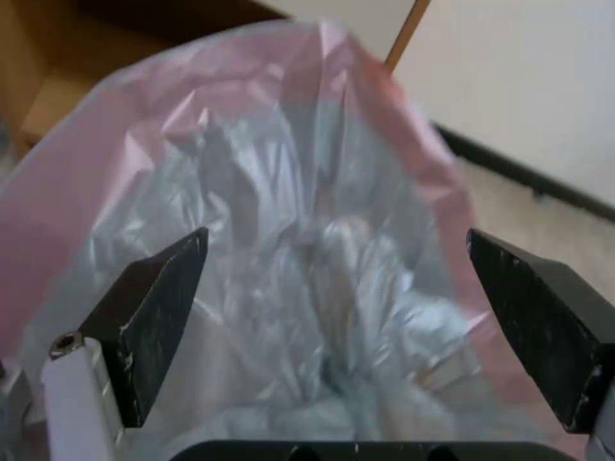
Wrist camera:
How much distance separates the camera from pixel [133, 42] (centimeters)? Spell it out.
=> forty-nine centimetres
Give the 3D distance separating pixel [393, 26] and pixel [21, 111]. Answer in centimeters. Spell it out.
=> forty-two centimetres
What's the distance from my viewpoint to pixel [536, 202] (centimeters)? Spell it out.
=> one hundred one centimetres
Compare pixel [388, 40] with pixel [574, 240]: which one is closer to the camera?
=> pixel [388, 40]
